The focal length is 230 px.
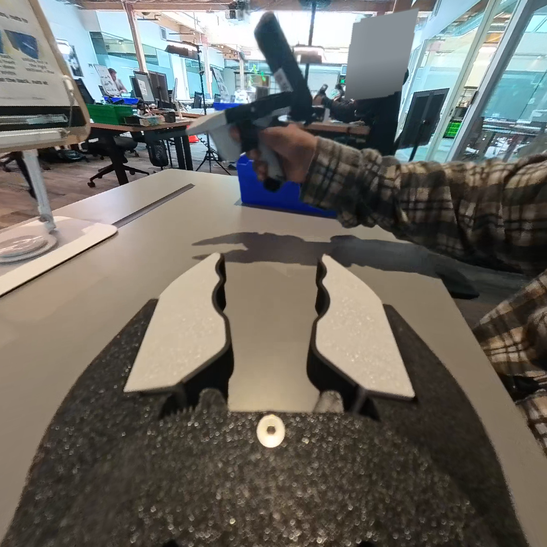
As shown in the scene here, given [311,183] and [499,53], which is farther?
[499,53]

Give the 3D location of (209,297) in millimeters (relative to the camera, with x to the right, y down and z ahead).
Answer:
(-26, 9, 92)

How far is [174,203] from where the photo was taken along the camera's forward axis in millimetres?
554

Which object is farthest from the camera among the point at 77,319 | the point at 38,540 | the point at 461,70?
the point at 461,70

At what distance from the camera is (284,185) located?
0.531m

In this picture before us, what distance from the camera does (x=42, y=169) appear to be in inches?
124.04

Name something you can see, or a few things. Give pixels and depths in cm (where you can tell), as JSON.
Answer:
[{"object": "plaid sleeve", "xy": [429, 201], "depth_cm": 33.3}, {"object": "grey table", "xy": [165, 266], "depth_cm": 35.2}, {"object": "blue bin", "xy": [266, 195]}]

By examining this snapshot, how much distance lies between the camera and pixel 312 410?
19.7 centimetres

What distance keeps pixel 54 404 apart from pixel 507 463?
0.363m

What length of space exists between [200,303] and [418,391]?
0.246ft

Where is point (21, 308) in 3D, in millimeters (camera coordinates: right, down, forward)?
(-296, 41, 270)

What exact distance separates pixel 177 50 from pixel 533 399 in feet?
11.514

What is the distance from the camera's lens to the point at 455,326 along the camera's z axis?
0.940 ft

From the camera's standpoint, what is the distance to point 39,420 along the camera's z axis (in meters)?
0.181

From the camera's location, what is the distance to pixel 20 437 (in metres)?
0.171

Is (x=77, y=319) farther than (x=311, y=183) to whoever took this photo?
No

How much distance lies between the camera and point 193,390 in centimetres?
6.5
